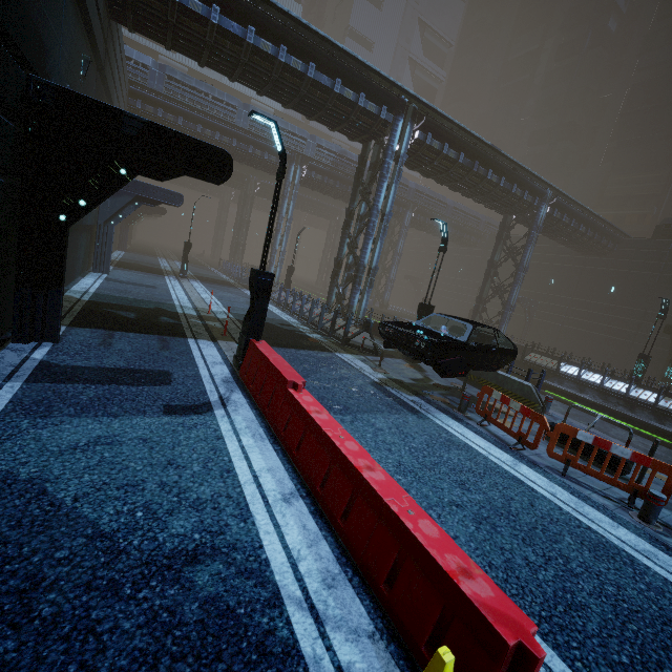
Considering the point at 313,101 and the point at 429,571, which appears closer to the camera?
the point at 429,571

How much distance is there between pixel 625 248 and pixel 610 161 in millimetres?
24129

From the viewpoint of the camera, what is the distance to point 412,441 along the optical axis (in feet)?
22.1

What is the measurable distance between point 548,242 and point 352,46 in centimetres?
4447

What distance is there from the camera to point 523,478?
249 inches

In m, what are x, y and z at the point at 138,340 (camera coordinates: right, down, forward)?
(-5.10, 0.12, 8.66)

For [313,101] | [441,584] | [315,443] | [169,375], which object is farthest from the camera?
[313,101]

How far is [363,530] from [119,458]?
3.15m

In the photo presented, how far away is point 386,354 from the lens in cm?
1448

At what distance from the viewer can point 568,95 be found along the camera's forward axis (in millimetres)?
47344

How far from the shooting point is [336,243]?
1981 inches

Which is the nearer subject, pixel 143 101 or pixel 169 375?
pixel 169 375

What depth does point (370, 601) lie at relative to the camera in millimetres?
3191

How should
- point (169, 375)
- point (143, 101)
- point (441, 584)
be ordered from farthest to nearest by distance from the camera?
1. point (143, 101)
2. point (169, 375)
3. point (441, 584)

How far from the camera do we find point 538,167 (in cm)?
5003

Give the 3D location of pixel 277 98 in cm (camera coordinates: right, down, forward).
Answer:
(-278, -1132, 1600)

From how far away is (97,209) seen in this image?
53.6 ft

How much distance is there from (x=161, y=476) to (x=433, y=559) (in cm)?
323

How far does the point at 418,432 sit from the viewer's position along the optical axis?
7.25 meters

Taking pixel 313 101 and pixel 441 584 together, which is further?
pixel 313 101

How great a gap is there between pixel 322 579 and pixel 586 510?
199 inches

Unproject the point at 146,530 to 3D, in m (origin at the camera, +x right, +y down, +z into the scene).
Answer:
(-1.88, 1.93, 3.33)

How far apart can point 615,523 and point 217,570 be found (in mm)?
6276
